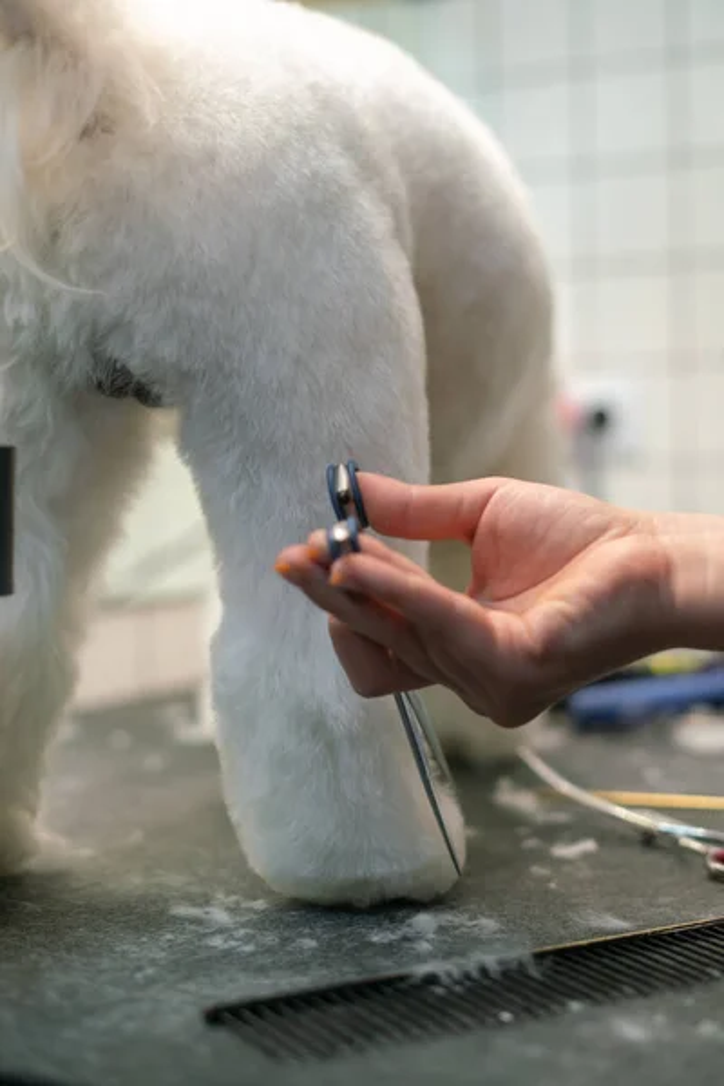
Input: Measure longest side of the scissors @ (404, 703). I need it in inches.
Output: 7.3 inches.
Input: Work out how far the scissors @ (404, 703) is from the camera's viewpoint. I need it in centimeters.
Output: Approximately 90.2 centimeters.
